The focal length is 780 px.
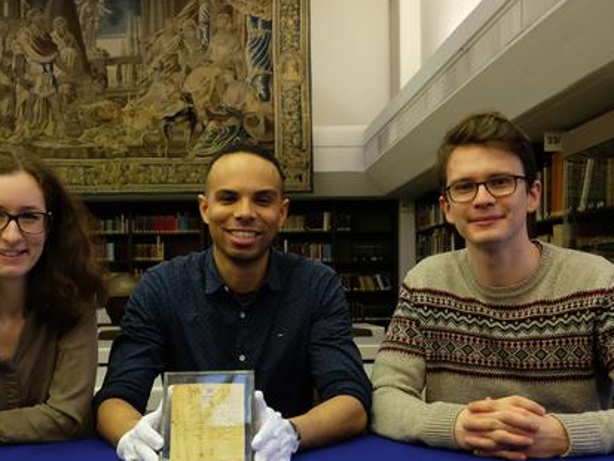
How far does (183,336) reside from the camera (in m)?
1.76

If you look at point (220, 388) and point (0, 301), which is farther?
point (0, 301)

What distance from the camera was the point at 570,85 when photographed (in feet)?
16.6

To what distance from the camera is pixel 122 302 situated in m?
4.55

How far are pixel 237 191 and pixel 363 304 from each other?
9102mm

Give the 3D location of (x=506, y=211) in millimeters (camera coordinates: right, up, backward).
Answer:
(393, 34, -1600)

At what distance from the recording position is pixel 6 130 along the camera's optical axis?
31.2 feet

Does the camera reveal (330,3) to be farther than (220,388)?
Yes

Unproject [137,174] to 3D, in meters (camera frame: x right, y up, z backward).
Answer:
(-2.10, 0.68, -9.58)

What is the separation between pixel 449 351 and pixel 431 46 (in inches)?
339

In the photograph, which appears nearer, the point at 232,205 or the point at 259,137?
the point at 232,205

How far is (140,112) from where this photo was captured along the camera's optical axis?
972 cm

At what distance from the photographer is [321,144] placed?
10.2 m

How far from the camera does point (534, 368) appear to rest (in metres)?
1.61

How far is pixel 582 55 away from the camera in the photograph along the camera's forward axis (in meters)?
4.75

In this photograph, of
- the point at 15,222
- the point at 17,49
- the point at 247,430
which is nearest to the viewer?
the point at 247,430

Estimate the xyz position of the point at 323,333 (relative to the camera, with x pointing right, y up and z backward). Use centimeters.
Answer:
(4, -23, -174)

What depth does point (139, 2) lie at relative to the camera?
32.5 feet

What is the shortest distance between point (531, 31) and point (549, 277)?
12.2 ft

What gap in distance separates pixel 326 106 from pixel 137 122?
2.69 meters

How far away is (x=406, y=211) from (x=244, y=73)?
2773mm

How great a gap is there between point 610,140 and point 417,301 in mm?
3156

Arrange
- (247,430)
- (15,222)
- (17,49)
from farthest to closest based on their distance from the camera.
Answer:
(17,49), (15,222), (247,430)
